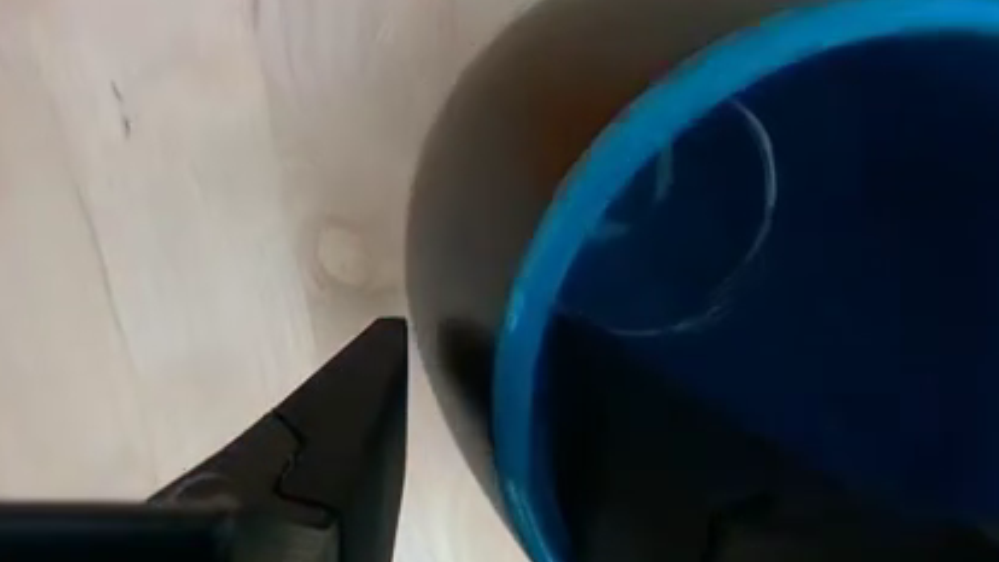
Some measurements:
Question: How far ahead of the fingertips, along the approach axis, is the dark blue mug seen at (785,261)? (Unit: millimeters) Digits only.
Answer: 52

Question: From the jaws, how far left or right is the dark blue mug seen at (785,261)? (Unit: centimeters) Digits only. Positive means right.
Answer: 6.8

